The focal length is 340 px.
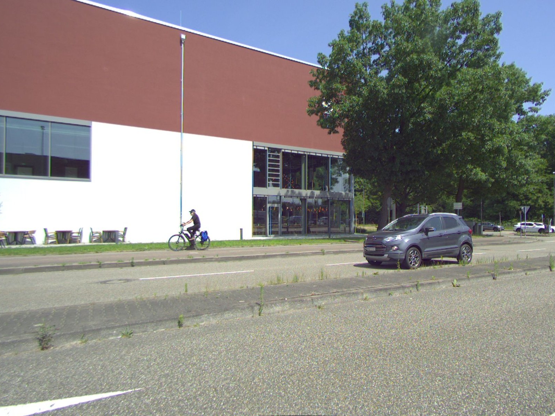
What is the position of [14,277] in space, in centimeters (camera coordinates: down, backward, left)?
(172, -918, 668)

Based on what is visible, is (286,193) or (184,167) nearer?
(184,167)

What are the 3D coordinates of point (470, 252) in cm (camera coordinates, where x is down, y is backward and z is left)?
(145, -1123, -659)

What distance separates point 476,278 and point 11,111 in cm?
2409

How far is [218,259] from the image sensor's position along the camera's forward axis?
13336 mm

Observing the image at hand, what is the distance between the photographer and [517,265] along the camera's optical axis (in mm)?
8362

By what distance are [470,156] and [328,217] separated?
48.9 ft

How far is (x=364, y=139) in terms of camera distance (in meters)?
24.9

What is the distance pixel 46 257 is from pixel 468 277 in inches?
516

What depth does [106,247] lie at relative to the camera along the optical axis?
14810 millimetres

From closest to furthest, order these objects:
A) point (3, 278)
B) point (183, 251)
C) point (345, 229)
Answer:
point (3, 278), point (183, 251), point (345, 229)

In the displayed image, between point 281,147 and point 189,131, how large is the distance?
7292 mm

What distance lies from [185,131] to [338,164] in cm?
2026

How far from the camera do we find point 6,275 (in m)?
9.73

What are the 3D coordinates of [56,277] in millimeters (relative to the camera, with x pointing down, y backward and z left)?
(1703, -9149, 5641)

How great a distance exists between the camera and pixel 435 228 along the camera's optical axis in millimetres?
10511

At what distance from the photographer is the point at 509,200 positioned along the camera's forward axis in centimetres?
6609

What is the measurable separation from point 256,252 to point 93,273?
21.0 feet

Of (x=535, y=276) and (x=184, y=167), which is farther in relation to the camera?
(x=184, y=167)

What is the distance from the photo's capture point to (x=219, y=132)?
84.3 feet

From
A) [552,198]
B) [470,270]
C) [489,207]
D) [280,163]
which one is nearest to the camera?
[470,270]

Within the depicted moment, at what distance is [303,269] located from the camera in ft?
31.1
